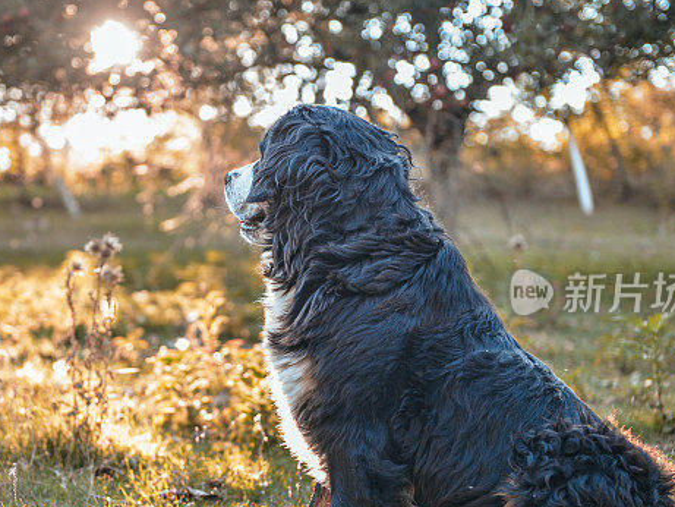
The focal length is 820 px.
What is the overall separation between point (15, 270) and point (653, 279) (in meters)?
10.4

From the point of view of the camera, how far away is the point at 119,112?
35.4 feet

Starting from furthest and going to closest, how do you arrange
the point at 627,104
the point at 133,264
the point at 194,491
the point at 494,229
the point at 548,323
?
the point at 627,104 → the point at 494,229 → the point at 133,264 → the point at 548,323 → the point at 194,491

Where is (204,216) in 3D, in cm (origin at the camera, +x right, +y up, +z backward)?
(-183, 51, -1109)

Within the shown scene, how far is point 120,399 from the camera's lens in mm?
5060

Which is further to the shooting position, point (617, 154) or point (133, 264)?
point (617, 154)

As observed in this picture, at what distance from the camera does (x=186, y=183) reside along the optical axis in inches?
413

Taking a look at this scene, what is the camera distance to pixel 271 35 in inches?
412

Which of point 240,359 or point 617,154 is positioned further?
point 617,154

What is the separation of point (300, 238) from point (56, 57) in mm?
7843

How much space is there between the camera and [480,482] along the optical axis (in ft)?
9.27

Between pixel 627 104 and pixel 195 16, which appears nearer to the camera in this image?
pixel 195 16

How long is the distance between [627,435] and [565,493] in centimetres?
52

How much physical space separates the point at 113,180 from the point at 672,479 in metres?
31.4

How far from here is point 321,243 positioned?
122 inches

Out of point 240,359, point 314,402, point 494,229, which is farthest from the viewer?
point 494,229

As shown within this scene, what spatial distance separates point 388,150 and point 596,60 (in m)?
7.49

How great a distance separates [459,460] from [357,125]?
1352 millimetres

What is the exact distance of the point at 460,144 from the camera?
1031 cm

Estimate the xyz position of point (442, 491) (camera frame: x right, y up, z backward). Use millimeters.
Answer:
(367, -836, -2880)

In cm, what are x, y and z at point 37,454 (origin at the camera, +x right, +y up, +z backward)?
(-168, -113, -439)

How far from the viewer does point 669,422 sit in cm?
555

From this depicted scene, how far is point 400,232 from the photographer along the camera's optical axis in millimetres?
3121
